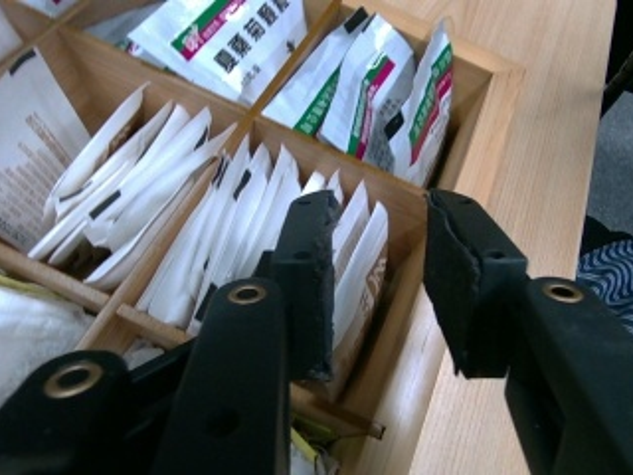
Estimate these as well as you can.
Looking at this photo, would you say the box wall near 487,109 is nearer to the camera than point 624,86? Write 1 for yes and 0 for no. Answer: 1
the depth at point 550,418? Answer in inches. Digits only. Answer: 2.5
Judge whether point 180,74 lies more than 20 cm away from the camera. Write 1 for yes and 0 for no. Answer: 0
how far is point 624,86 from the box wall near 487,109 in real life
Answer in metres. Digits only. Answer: 0.193
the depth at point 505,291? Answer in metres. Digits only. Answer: 0.075
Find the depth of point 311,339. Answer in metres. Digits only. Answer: 0.084
